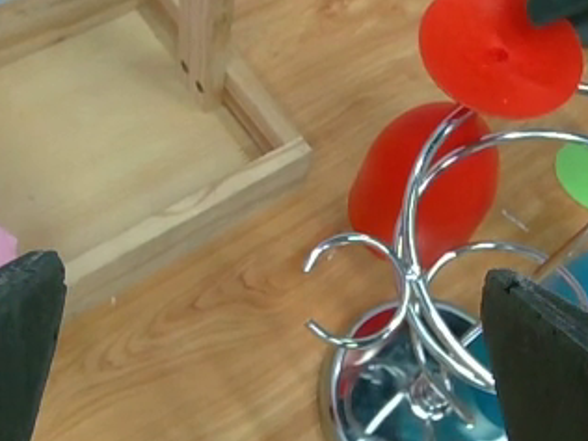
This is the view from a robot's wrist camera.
which nearer the spot at pixel (x=475, y=121) or the spot at pixel (x=354, y=408):
The spot at pixel (x=475, y=121)
the spot at pixel (x=313, y=47) distance from lens:
64.9 cm
camera depth of the spot at pixel (x=136, y=280):
52.5 cm
direct distance the spot at pixel (x=475, y=121)–the spot at pixel (x=531, y=261):
24.3 cm
distance camera to the spot at pixel (x=265, y=252):
55.2 cm
